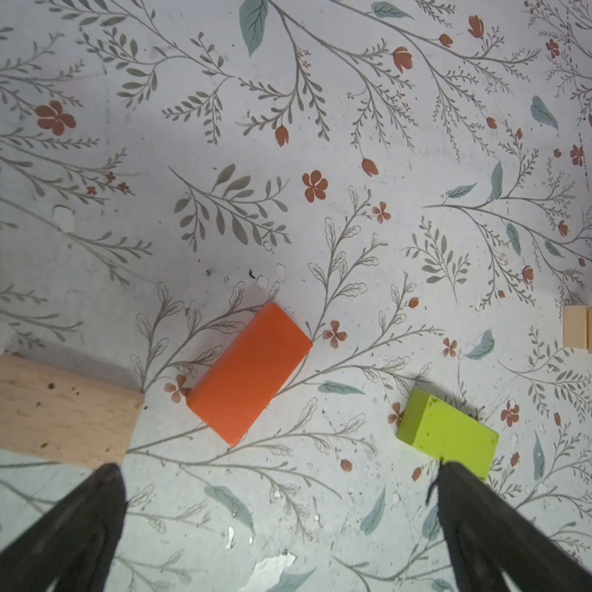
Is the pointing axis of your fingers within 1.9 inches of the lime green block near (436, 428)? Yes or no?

no

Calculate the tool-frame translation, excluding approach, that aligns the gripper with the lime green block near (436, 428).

right by 9 centimeters and down by 6 centimeters

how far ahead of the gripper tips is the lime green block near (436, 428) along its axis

around 8 centimeters

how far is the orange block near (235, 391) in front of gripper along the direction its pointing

around 6 centimeters

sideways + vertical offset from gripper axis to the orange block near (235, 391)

left by 2 centimeters and down by 2 centimeters

